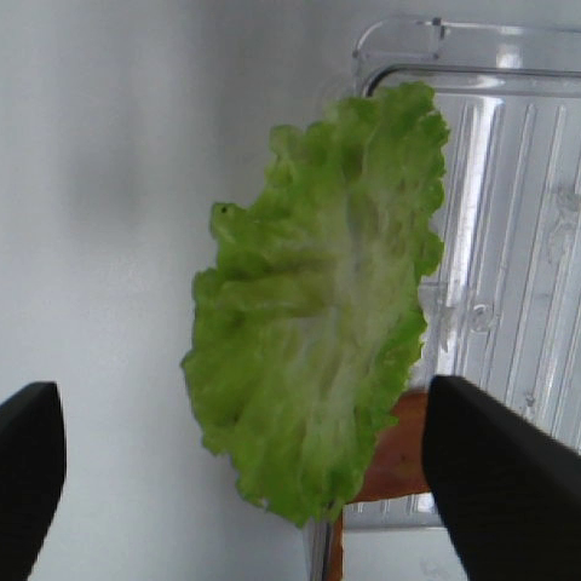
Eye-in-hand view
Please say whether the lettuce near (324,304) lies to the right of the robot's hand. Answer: Yes
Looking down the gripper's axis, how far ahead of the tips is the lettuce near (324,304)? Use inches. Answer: 1.3 in
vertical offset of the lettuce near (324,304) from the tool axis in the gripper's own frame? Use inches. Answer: 0.4 in up
